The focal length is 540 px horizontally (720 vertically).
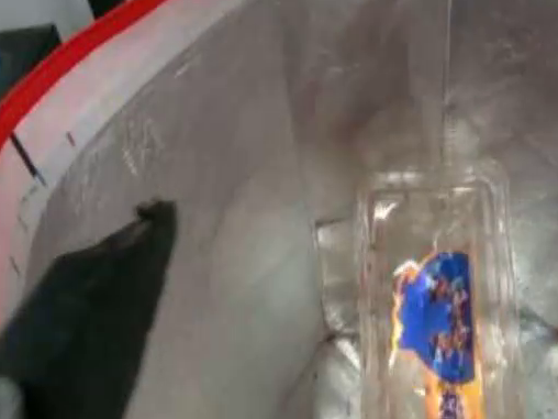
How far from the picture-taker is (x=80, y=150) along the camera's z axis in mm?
208

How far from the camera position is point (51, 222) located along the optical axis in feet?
0.66

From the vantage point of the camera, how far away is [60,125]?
20.0 centimetres

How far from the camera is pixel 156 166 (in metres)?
0.24

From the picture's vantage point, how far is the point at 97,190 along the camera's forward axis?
21.7cm

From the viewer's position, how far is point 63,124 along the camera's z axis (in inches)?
7.89

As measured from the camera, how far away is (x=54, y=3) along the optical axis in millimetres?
859
